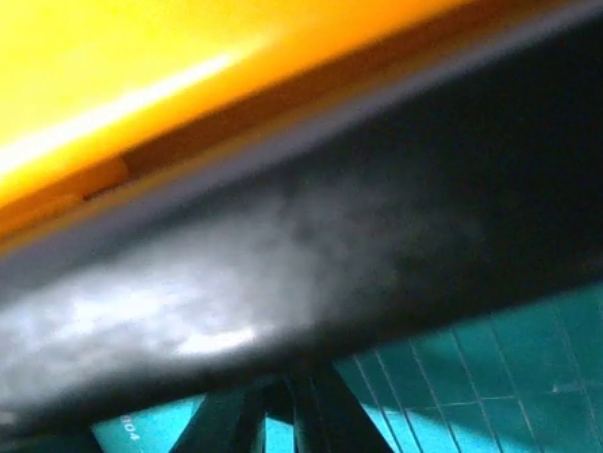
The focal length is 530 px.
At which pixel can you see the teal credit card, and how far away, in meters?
[491, 415], 0.110 meters

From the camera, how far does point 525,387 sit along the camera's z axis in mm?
106

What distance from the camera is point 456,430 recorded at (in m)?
0.113

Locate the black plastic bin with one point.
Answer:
[248,294]

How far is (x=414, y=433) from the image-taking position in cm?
11.5

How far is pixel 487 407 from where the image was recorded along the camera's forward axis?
110 mm

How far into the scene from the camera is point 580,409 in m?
0.105
